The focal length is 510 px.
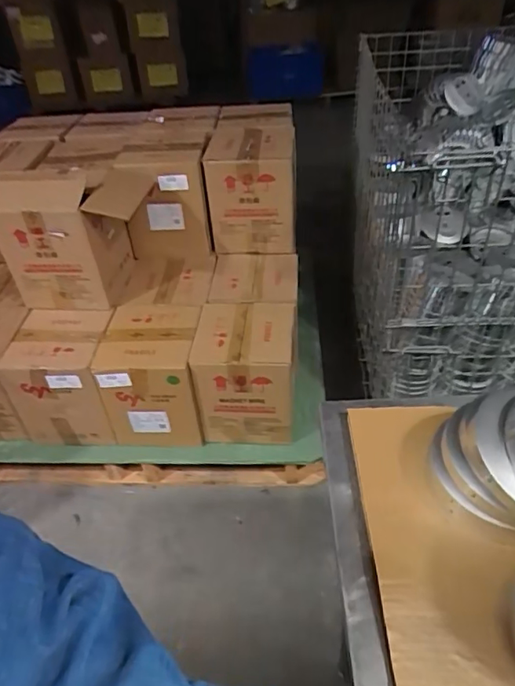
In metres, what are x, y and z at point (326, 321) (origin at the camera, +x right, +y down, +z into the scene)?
(0.220, -0.069, 1.643)

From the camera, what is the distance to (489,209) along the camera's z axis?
1.441 meters

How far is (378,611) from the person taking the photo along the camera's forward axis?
0.417 meters

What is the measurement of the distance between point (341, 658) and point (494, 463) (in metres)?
0.756

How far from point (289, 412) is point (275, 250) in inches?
19.11

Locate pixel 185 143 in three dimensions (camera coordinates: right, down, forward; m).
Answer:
(-0.185, -0.515, 1.326)

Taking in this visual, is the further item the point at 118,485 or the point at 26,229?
the point at 118,485

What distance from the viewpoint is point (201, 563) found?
1.177m

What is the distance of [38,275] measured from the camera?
119.9cm

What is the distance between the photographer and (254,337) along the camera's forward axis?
1.181 metres

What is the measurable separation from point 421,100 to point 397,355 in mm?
956

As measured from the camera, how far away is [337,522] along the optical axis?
1.593 feet

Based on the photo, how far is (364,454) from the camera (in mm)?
532

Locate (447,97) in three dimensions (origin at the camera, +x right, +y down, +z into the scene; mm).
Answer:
(567, -734, 1538)

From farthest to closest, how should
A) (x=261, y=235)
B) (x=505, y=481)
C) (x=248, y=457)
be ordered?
(x=261, y=235) > (x=248, y=457) > (x=505, y=481)

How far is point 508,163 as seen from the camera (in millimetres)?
1451

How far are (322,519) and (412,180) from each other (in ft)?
2.715

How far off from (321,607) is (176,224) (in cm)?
96.2

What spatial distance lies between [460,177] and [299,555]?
107.6cm

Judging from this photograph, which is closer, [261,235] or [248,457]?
[248,457]

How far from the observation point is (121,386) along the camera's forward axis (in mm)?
1138

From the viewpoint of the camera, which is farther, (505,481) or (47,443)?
(47,443)

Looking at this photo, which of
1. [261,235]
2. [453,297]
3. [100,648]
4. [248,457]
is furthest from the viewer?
[261,235]
